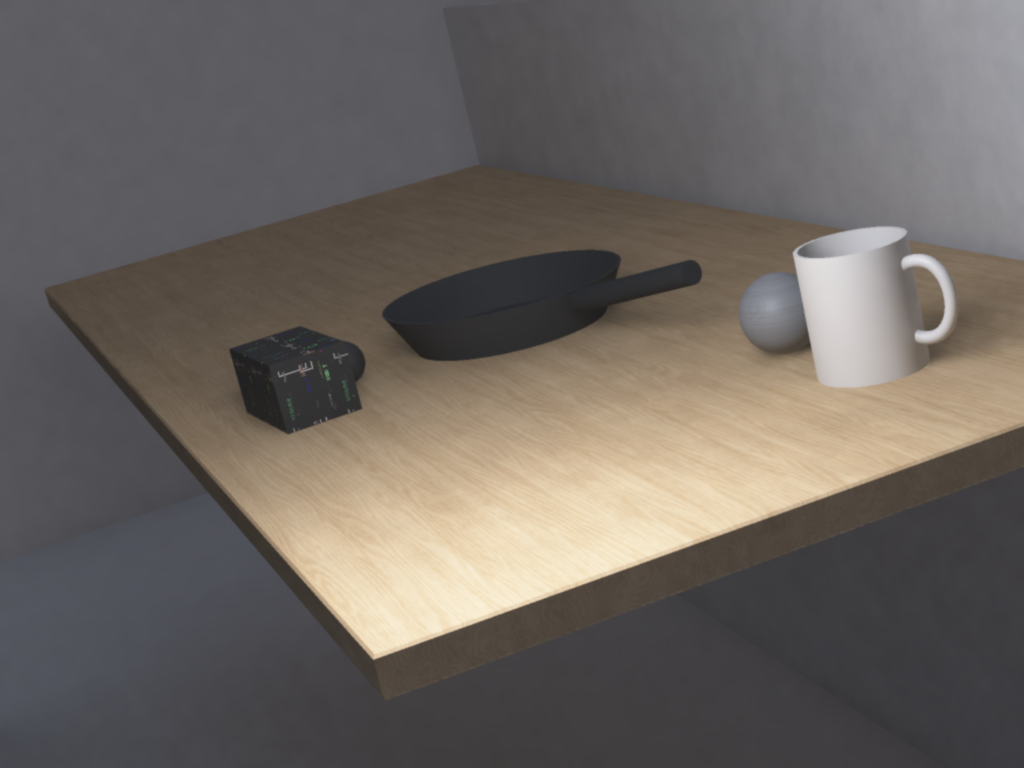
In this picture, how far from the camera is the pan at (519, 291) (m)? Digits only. 1.93
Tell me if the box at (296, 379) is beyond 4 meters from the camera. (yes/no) no
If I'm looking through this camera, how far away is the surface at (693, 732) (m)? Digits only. 2.32
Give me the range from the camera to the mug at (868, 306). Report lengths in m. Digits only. 1.37
